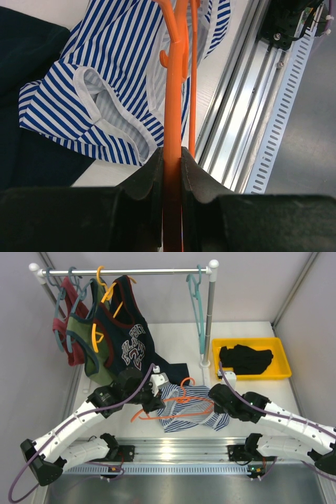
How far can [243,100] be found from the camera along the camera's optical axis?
0.39 metres

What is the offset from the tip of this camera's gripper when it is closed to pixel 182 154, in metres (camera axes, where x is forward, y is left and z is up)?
(-0.023, -0.006, 0.002)

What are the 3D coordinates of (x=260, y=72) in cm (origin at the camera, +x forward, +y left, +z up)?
(40.4, -17.9, 10.7)

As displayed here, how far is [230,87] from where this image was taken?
15.01 inches

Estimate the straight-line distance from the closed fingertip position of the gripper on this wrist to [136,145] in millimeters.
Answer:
161

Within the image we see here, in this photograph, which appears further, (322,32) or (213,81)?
(322,32)

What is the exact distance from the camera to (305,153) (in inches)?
15.77

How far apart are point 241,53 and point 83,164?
1.127ft

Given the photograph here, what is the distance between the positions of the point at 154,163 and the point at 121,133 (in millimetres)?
178

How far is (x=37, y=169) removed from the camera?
0.28 metres

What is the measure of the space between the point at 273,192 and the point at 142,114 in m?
0.28

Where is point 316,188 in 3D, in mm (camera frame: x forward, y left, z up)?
(400, -287, -123)

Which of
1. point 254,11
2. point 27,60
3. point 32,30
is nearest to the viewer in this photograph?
point 27,60

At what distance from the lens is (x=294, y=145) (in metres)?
0.40

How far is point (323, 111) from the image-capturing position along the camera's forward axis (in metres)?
0.41

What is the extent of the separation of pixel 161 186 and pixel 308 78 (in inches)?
17.40

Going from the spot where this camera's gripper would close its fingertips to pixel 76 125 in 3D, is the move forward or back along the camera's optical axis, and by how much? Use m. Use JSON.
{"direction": "forward", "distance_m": 0.090}

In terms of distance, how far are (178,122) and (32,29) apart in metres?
0.32

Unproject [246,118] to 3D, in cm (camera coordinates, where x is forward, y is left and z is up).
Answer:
(38.3, -14.1, 1.5)

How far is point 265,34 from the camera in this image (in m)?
0.39

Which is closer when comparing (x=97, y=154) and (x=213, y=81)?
(x=97, y=154)

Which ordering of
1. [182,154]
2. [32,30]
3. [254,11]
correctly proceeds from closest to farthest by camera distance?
[182,154] < [32,30] < [254,11]

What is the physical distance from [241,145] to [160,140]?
0.16m

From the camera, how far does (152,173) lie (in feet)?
0.32

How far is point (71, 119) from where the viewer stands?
0.780 feet

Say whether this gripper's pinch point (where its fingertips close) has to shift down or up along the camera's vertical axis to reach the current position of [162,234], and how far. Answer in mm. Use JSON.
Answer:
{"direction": "down", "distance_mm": 35}

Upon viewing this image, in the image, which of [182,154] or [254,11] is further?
[254,11]
